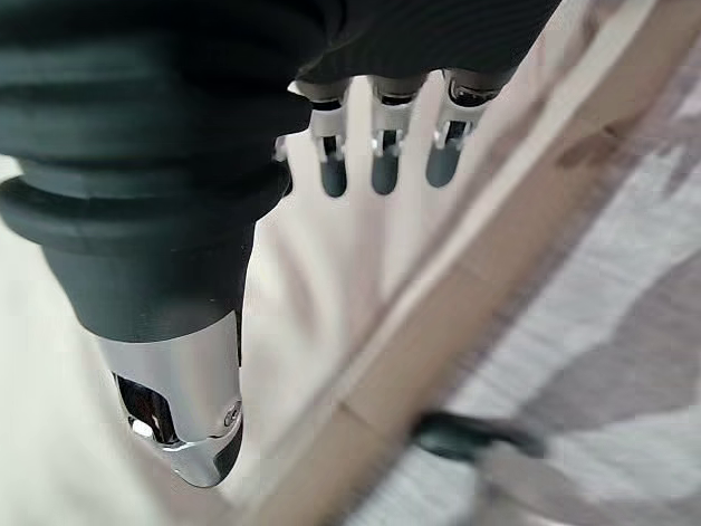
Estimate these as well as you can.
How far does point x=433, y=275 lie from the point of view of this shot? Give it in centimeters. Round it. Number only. 40
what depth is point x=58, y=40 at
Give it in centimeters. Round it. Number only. 4
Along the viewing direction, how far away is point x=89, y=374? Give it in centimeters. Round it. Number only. 26
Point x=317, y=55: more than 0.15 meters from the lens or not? No.
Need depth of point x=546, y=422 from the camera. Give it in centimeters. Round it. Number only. 55
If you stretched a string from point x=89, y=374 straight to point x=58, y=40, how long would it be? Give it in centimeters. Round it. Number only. 30
